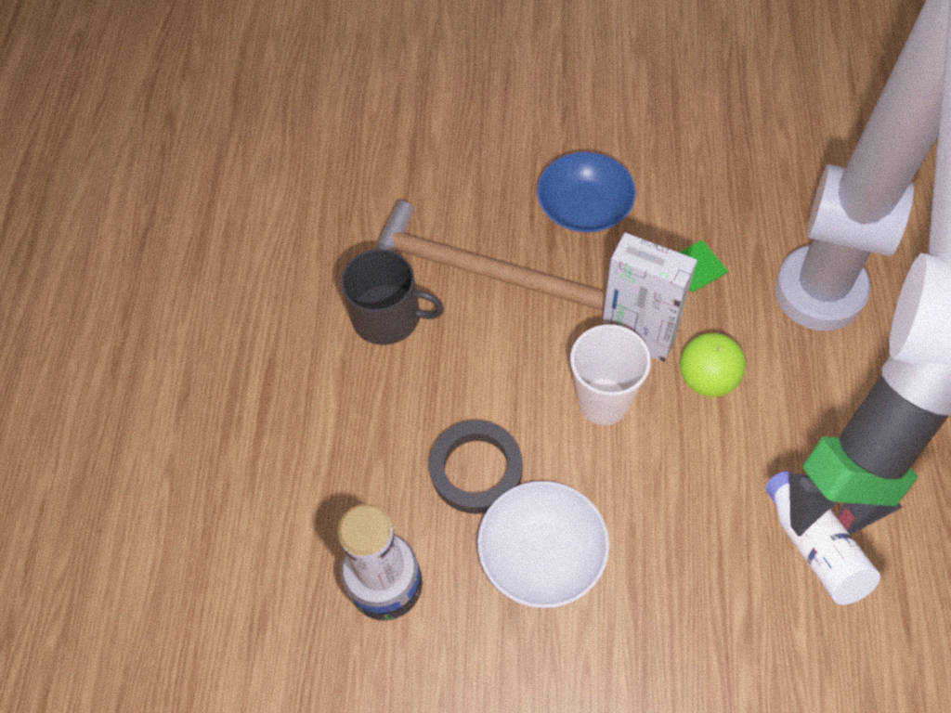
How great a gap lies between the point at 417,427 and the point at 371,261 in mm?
221

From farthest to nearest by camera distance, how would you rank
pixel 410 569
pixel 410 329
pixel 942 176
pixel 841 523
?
pixel 410 329
pixel 410 569
pixel 841 523
pixel 942 176

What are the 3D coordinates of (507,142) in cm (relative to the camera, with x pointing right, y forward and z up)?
(4.6, 151.7, 30.5)

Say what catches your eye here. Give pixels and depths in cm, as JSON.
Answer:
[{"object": "can", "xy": [371, 547], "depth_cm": 103.4}, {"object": "mug", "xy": [381, 290], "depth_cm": 140.5}]

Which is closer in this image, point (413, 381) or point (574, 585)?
point (574, 585)

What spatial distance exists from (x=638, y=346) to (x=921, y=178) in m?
0.530

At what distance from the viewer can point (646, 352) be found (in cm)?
122.5

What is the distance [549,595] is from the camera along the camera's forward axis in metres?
1.198

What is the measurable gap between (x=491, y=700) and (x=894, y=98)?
0.739 m

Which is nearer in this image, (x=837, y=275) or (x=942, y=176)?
(x=942, y=176)

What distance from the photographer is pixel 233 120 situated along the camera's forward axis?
1.556 metres

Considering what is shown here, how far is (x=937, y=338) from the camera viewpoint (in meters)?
0.808

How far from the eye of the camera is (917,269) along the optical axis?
84.5 centimetres

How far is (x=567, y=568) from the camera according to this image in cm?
122.1

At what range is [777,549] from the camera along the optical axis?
122.7 centimetres

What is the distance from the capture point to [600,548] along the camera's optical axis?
1208 mm

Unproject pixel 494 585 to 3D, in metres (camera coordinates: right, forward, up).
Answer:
(0.022, 1.219, -0.262)

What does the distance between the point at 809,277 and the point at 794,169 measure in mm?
227
